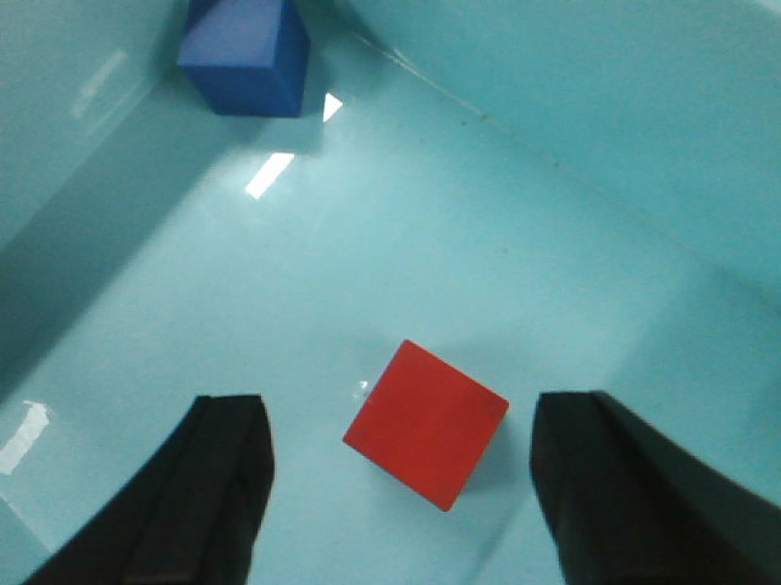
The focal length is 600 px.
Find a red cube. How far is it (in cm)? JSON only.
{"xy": [426, 422], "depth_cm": 17.0}
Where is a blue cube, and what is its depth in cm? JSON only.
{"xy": [245, 55], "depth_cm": 21.5}
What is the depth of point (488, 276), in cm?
22.2
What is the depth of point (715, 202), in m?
0.19
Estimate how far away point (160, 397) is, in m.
0.22
